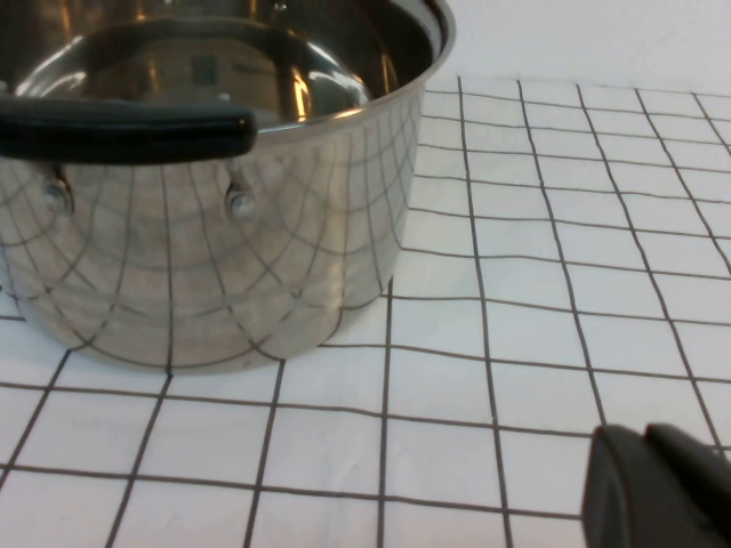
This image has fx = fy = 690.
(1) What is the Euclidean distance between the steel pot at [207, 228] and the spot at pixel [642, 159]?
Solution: 13.5 inches
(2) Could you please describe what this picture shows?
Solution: A shiny metal pot with a black handle sits on a white surface marked with a dark grid, and part of a dark gripper is visible in the lower right corner.
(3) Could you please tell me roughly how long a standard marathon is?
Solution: About 42.2 kilometres
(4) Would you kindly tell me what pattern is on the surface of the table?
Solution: It has a grid of dark lines on a white background.
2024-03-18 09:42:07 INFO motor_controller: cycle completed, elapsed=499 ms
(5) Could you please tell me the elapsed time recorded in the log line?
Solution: 499 ms
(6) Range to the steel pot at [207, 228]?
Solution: 9.5 inches
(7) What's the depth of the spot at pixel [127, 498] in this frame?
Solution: 10.3 inches
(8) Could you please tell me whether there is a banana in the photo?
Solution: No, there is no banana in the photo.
